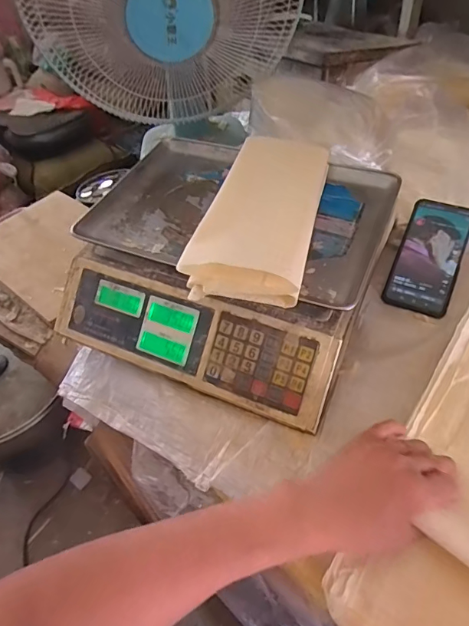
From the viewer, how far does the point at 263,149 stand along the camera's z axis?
52.6 centimetres

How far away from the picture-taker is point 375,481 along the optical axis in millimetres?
309

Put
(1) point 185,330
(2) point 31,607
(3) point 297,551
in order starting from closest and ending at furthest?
(2) point 31,607 → (3) point 297,551 → (1) point 185,330

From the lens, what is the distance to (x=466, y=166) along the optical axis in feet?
1.93

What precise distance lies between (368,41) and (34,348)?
0.89 meters

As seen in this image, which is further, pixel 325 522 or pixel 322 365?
pixel 322 365

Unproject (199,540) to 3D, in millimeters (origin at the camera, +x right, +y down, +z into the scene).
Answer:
(-23, 150, 291)

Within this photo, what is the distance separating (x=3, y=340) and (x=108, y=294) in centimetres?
32.3

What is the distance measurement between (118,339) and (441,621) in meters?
0.39

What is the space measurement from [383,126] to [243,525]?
1.841 feet

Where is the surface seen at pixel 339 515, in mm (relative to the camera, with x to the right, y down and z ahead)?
(72, 139, 303)

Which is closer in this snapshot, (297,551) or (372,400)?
(297,551)

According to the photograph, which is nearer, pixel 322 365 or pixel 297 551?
pixel 297 551

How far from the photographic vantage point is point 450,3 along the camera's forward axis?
110.5cm

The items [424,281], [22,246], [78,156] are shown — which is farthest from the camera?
[78,156]

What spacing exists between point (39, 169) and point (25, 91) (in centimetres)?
41.7

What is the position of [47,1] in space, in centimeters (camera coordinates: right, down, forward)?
(-27.4, -45.4, 64.3)

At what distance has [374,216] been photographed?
49.3cm

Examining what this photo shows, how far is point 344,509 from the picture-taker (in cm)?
30.4

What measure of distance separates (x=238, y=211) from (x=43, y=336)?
1.315 feet

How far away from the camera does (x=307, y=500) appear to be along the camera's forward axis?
1.014 ft

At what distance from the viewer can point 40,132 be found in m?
1.67

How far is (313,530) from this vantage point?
0.30 meters
